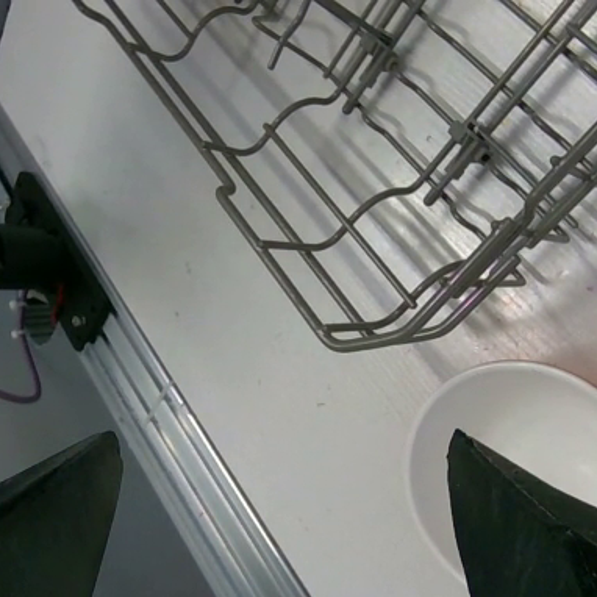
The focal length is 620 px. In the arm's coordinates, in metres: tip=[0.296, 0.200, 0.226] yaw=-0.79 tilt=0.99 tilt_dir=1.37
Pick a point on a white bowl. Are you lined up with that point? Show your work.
White bowl: at (538, 414)
Spot straight below the gripper: (538, 380)
Offset right in the image ≈ -0.013 m
Offset up in the image ≈ -0.022 m
Image right, in the arm's axes = (cos(yaw), sin(yaw)) = (cos(-0.79), sin(-0.79)) = (0.704, -0.710)
Image up, in the arm's axes = (-sin(yaw), cos(yaw)) = (0.710, 0.704)
Move = offset right × image right + offset up × image up = -0.013 × (0.704, -0.710) + (-0.022) × (0.710, 0.704) = (-0.025, -0.006) m
New position = tip + move = (0.296, 0.200) + (-0.025, -0.006) = (0.271, 0.194) m
Distance to move = √((-0.025)² + (-0.006)²) = 0.026 m
Lined up (within 0.02 m)? 0.026 ≥ 0.02, so no
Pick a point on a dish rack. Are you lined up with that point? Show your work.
Dish rack: at (489, 149)
Spot straight below the gripper: (538, 380)
Offset right in the image ≈ -0.044 m
Offset up in the image ≈ 0.115 m
Image right, in the arm's axes = (cos(yaw), sin(yaw)) = (cos(-0.79), sin(-0.79)) = (0.704, -0.710)
Image up, in the arm's axes = (-sin(yaw), cos(yaw)) = (0.710, 0.704)
Move = offset right × image right + offset up × image up = -0.044 × (0.704, -0.710) + 0.115 × (0.710, 0.704) = (0.051, 0.112) m
New position = tip + move = (0.296, 0.200) + (0.051, 0.112) = (0.347, 0.312) m
Distance to move = √(0.051² + 0.112²) = 0.123 m
Lined up (within 0.02 m)? 0.123 ≥ 0.02, so no
